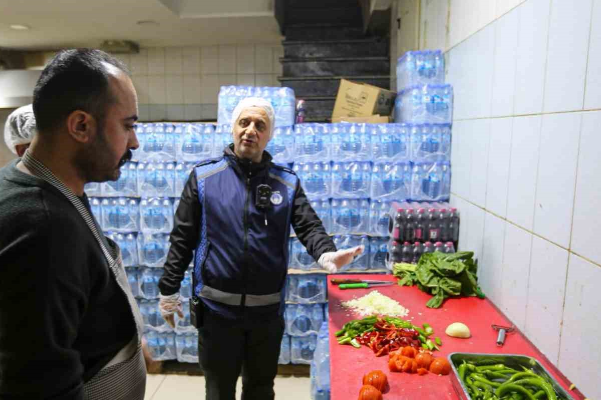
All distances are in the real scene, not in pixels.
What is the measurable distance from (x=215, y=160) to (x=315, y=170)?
1144 millimetres

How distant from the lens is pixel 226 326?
2.14 metres

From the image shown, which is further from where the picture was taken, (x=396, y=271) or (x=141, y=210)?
(x=141, y=210)

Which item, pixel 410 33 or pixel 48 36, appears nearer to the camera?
pixel 410 33

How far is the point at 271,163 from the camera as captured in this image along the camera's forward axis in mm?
2335

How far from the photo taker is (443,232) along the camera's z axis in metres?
2.86

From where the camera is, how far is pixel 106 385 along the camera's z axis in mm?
1046

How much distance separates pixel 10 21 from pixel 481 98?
5190 mm

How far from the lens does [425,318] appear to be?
6.75 feet

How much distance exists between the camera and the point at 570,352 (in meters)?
1.50

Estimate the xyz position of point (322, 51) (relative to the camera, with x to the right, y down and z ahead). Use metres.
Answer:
(0.22, -1.48, 4.97)

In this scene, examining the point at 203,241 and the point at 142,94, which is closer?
the point at 203,241

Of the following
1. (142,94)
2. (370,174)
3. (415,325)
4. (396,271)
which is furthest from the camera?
(142,94)

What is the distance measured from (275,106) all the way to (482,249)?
5.54ft

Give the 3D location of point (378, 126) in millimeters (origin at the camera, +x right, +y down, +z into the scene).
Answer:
(516, -487, 3292)

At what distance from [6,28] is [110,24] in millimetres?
1256

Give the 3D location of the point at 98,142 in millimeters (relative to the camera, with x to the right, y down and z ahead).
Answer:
(-409, -116, 987)

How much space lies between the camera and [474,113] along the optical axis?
261 cm

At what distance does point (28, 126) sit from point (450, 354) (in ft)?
6.12

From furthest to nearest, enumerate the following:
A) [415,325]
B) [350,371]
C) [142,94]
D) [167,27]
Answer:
[142,94] > [167,27] > [415,325] > [350,371]

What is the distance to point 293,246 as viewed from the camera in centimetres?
333

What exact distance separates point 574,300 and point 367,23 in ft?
13.9

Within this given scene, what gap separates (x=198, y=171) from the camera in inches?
88.5
